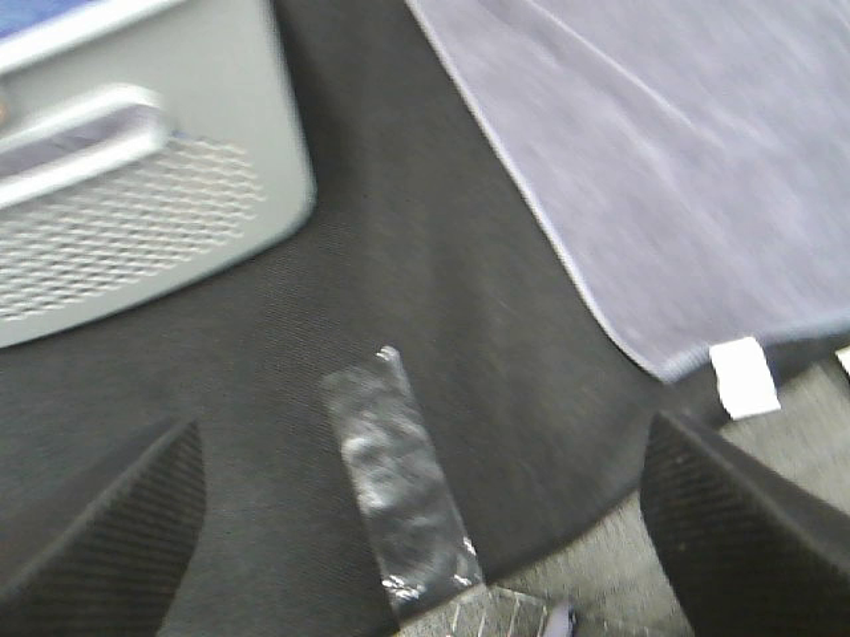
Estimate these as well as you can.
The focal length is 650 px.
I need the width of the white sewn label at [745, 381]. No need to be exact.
I'd put it at 3 cm.
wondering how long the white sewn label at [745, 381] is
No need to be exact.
About 4 cm, I think.
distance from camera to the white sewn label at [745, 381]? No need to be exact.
35 cm, roughly.
